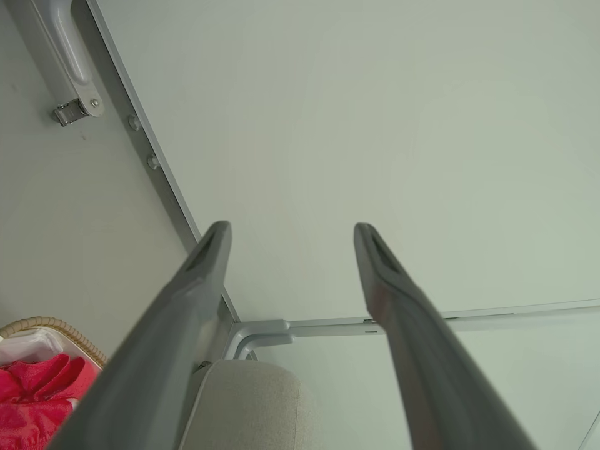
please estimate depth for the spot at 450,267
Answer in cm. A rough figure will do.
Approximately 73 cm.
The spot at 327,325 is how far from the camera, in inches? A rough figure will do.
Approximately 35 in.
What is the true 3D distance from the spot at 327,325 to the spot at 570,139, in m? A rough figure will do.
Approximately 0.69 m.
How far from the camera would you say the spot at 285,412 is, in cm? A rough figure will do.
Approximately 58 cm.
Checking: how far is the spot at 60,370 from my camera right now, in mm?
Approximately 332 mm.
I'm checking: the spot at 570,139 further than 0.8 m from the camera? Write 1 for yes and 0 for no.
0
